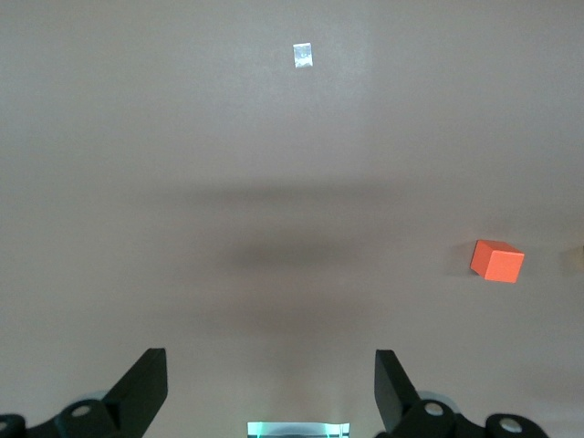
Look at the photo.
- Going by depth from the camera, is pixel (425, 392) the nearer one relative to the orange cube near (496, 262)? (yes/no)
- no
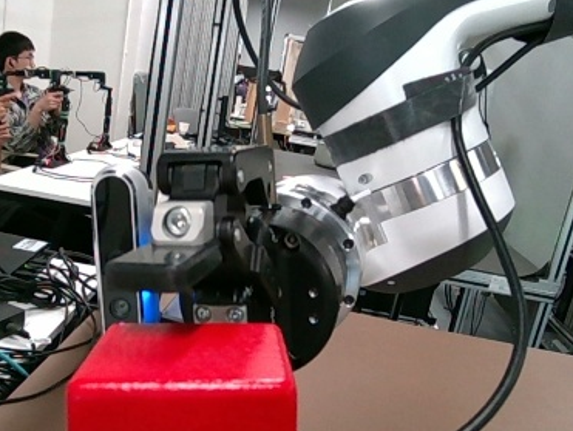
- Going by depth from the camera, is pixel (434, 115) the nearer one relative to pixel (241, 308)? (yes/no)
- no
